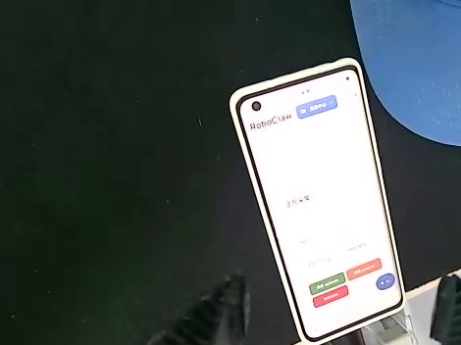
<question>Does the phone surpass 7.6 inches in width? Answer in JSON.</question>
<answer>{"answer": false}</answer>
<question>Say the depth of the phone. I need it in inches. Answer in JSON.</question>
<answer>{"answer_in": 10.4}</answer>
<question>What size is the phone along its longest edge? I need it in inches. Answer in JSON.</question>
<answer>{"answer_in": 6.5}</answer>
